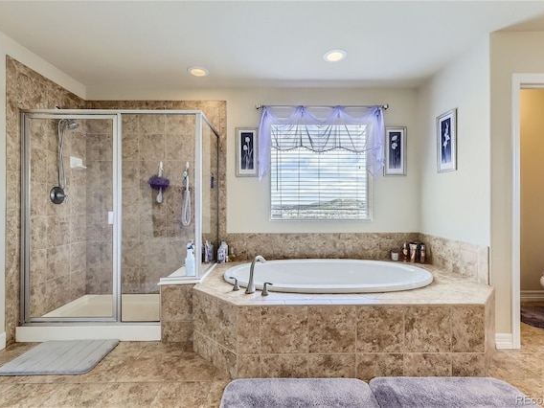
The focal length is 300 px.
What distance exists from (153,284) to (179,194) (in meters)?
0.88

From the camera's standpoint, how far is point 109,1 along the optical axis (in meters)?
1.85

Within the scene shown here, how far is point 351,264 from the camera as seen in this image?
2977 millimetres

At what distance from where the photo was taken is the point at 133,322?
2.48 m

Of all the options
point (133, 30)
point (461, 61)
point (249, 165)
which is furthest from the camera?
point (249, 165)

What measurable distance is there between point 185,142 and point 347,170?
1684 mm

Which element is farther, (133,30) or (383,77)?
(383,77)

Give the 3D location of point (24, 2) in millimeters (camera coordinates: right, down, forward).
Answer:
(-1546, -1258, 1882)

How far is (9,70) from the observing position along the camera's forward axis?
232cm

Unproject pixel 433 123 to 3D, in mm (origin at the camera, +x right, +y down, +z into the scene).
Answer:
(1576, -791, 2958)

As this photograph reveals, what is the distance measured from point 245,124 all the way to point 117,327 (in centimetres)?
223

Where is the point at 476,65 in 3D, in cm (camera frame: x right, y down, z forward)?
(159, -108, 236)

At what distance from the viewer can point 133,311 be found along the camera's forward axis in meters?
2.60

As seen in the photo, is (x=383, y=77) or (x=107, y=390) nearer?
(x=107, y=390)

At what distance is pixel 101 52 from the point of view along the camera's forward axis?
247cm

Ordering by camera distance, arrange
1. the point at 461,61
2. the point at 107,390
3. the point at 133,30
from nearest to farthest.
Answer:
the point at 107,390 < the point at 133,30 < the point at 461,61

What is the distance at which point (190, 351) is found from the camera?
2.24m

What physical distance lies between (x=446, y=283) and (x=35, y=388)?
9.26 ft

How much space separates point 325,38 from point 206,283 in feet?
6.76

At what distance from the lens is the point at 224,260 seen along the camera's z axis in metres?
3.06

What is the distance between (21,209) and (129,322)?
4.19 ft

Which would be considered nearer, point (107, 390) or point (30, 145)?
point (107, 390)

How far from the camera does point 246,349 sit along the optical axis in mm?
1843
